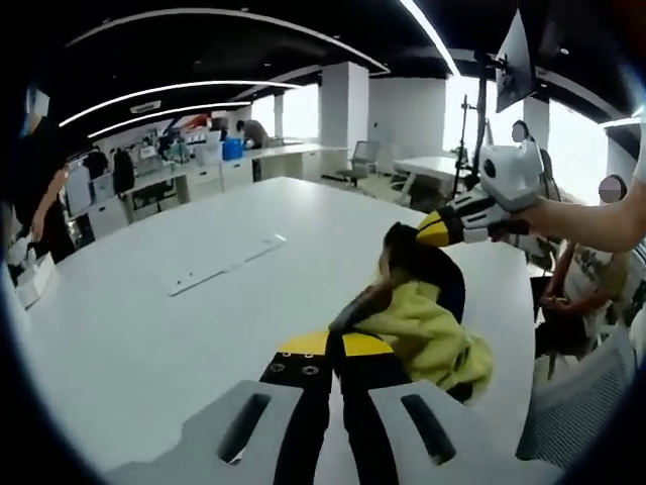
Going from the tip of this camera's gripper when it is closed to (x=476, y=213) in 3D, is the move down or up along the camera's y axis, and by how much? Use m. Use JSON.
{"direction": "up", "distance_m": 0.084}

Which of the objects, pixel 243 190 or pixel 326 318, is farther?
pixel 243 190

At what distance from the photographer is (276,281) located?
37.2 cm

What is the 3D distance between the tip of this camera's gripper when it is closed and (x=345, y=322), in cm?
1.1

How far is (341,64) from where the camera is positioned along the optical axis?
328.3 centimetres

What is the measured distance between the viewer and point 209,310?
29.2 centimetres

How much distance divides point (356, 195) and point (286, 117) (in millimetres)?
5610

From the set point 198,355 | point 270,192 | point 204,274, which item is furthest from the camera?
point 270,192

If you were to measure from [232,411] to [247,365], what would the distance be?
218 millimetres

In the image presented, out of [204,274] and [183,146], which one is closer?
[204,274]

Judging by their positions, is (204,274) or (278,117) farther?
(278,117)

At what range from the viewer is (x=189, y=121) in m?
4.373

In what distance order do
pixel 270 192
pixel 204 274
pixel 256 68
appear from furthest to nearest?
pixel 256 68 → pixel 270 192 → pixel 204 274

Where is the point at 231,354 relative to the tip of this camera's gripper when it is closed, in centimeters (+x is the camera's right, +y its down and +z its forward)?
(-13.0, 9.9, 10.5)

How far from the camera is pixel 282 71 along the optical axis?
3.971m

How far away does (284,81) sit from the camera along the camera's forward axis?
4565mm

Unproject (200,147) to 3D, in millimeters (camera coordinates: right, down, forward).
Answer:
(-1444, -1020, 1856)

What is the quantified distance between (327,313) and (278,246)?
0.229 metres

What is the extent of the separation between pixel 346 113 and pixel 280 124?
2608mm

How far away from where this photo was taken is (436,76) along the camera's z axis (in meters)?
3.243

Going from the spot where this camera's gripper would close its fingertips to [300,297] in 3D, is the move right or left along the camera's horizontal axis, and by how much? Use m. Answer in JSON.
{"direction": "left", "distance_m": 0.050}

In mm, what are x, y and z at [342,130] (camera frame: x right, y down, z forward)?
(209, -2196, 3906)

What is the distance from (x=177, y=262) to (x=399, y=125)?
5.007 m

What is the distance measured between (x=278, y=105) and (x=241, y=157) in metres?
4.154

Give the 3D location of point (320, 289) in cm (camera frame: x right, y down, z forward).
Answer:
(-2.0, 8.4, 35.8)

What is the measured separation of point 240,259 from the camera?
1.394 ft

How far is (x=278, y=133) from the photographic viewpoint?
5.564m
